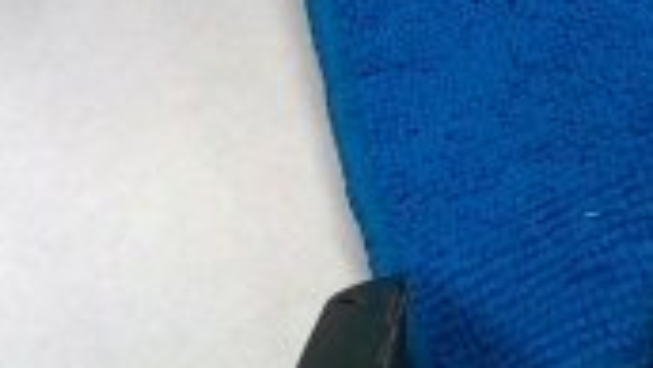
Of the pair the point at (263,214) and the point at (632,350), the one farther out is the point at (263,214).
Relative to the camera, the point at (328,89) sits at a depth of 5.2 inches.
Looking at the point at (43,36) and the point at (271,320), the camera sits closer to the point at (271,320).
